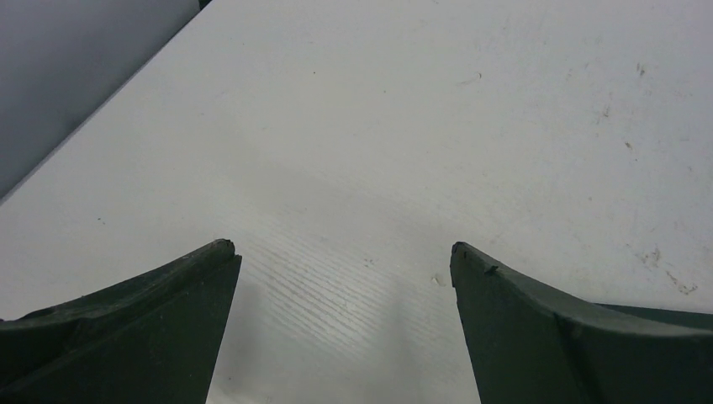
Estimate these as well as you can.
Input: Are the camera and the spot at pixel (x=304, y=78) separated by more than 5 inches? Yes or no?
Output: yes
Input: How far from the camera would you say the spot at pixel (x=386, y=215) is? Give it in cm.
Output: 21.7 centimeters
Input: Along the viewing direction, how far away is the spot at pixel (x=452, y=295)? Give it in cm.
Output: 20.4 centimeters
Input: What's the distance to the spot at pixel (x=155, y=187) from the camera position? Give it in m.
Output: 0.208 meters
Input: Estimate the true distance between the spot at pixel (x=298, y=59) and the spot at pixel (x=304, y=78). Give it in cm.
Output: 1.7 centimeters
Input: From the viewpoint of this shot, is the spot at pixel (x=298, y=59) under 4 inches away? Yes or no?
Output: no
